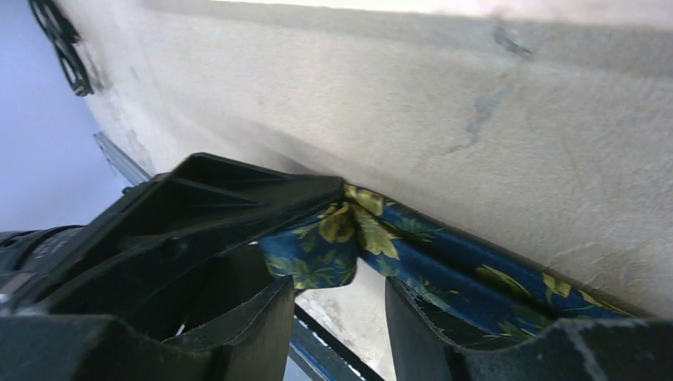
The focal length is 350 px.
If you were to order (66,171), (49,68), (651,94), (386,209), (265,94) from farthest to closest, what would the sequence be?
(66,171) > (49,68) > (265,94) > (386,209) > (651,94)

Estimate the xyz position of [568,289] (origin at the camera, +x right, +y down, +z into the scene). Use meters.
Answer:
(0.073, 0.030, 0.110)

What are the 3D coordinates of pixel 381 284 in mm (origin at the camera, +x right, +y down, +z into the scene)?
(23, 52, 200)

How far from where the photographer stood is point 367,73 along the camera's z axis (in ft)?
0.424

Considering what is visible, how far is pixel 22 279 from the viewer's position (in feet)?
0.382

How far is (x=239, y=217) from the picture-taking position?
14.9 cm

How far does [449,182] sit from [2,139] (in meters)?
0.732

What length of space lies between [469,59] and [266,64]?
0.106 m

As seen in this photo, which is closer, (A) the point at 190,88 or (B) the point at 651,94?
(B) the point at 651,94

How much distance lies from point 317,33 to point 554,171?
0.099 meters

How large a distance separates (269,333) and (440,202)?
81mm

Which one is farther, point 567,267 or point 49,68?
point 49,68

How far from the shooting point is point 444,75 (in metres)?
0.108

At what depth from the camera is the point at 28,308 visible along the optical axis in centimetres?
10.4

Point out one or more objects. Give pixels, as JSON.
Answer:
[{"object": "tie", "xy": [476, 275]}]

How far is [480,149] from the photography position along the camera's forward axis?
112mm

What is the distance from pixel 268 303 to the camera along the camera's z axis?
10.2 cm

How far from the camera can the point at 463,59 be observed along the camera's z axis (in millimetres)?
101
